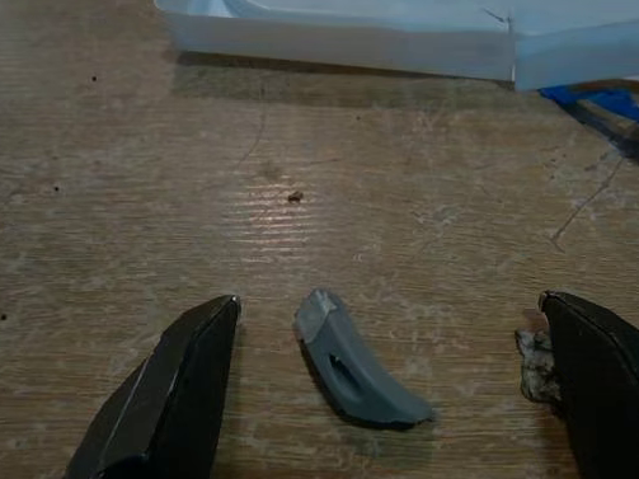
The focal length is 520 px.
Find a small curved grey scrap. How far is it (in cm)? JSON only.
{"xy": [355, 370], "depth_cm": 9.5}
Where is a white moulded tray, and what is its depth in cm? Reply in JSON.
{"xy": [454, 14], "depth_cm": 16.5}
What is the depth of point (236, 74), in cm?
16.7
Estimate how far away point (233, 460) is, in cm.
9.2
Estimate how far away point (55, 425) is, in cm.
10.0
